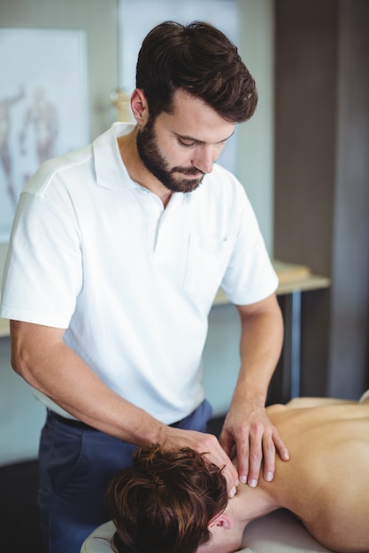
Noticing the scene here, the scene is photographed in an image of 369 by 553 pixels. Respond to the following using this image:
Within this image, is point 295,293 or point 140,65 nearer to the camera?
point 140,65

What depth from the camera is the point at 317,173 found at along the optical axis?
3.35 m

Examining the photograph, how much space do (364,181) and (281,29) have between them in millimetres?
894

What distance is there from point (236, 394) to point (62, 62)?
1874mm

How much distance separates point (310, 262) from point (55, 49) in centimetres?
162

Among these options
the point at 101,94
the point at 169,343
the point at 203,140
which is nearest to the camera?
the point at 203,140

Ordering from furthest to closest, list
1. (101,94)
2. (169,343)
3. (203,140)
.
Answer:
(101,94) > (169,343) > (203,140)

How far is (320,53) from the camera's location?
10.5ft

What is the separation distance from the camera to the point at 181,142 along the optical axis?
4.66 feet

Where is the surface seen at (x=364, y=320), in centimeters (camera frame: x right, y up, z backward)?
(95, -23, -352)

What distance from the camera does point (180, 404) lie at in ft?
5.66

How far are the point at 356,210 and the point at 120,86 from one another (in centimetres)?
130

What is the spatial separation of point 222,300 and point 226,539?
1.58 meters

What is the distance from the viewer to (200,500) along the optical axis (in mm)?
1387

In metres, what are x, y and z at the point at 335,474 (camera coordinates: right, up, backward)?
(0.33, -0.44, -1.47)

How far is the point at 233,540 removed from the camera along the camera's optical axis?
150 cm

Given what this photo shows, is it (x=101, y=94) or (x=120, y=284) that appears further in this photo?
(x=101, y=94)

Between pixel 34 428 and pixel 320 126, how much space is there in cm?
205

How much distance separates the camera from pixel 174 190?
1.51 metres

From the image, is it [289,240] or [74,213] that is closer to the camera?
[74,213]

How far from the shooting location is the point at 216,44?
135 cm

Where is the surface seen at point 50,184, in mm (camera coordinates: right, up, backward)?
(-291, 202, -1458)

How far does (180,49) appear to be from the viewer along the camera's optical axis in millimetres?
1347
